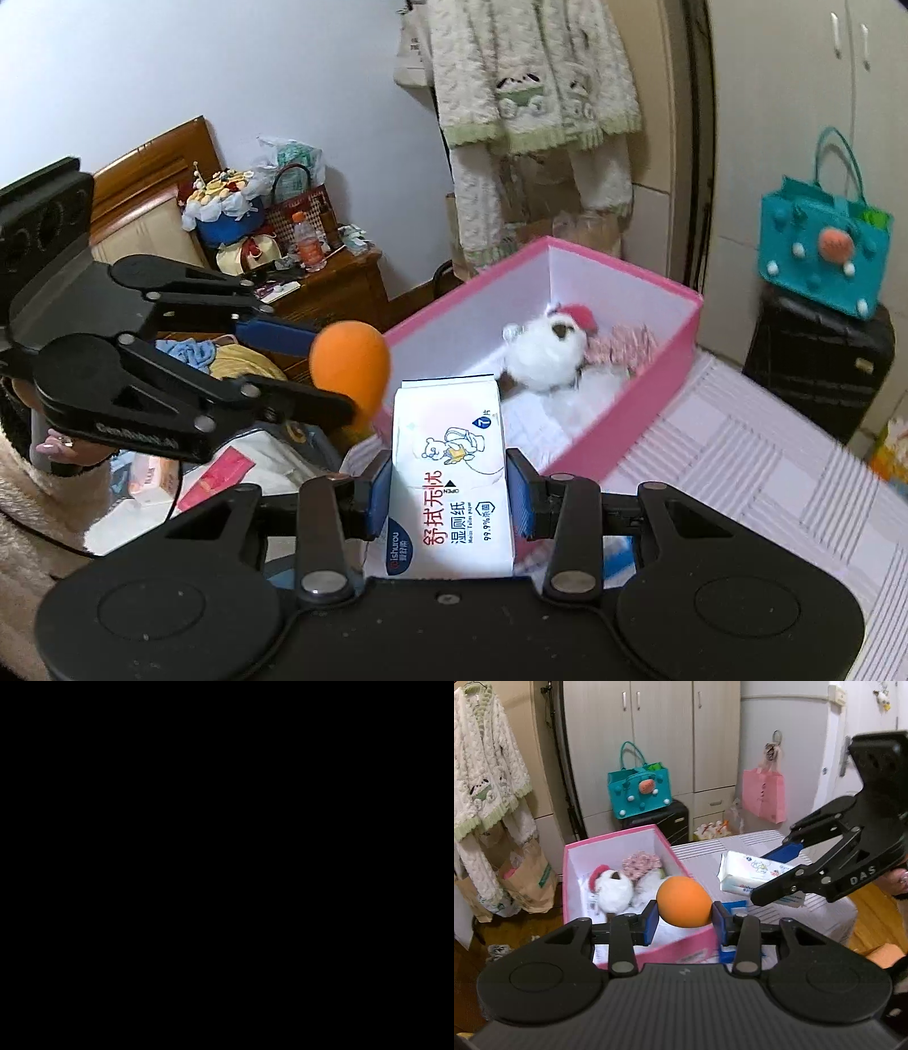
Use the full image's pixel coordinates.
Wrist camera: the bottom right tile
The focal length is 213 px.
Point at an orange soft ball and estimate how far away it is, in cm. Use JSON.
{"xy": [684, 901], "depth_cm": 14.3}
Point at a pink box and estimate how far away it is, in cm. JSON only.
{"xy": [613, 841], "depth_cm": 43.1}
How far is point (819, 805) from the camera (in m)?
0.849
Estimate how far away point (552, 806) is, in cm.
101.2
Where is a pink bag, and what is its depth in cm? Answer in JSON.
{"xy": [763, 795], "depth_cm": 107.1}
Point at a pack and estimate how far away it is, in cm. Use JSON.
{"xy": [752, 876], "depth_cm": 16.9}
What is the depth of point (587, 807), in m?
1.016
